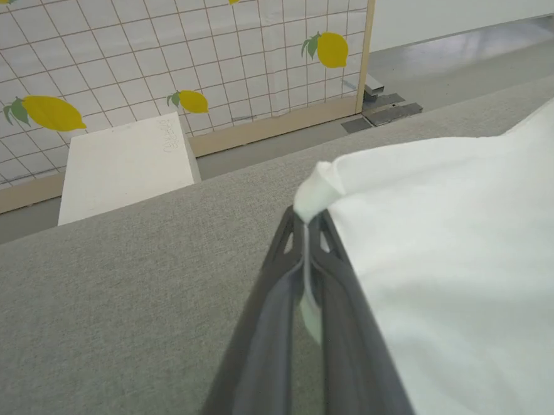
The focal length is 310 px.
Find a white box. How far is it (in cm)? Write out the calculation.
Location: (123, 165)
Opposite edges: (64, 182), (191, 146)
Span in pixels = √((191 - 64)² + (182 - 146)²) = 132 px
Real span ≈ 23.5 cm
Depth = focal length · real span / span in pixels = 310 · 23.5 / 132 = 55.2 cm
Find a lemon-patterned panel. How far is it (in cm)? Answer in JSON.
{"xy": [114, 52], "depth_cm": 55.1}
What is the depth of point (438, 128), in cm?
27.2
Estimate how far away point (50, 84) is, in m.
0.546
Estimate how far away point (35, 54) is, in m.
0.503
